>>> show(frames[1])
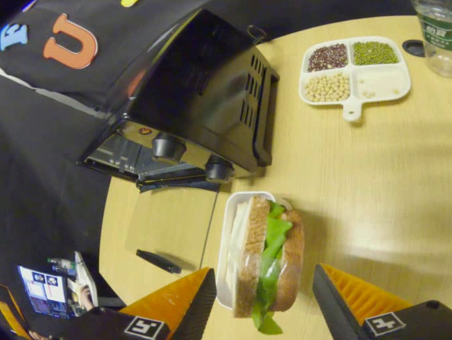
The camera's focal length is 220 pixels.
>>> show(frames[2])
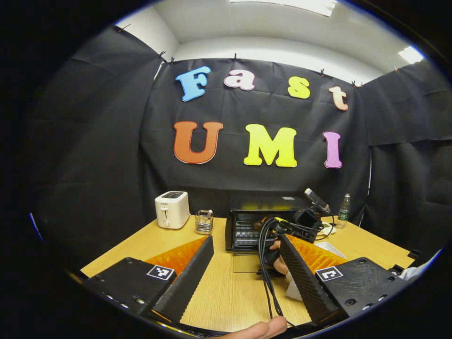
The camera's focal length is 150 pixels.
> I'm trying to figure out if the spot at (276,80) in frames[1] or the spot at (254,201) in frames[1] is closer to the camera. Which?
the spot at (254,201) in frames[1]
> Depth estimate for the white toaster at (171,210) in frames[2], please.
57.8 cm
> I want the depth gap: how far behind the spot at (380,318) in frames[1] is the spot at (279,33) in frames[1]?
38.6 cm
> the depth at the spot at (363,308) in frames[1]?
6.6 cm
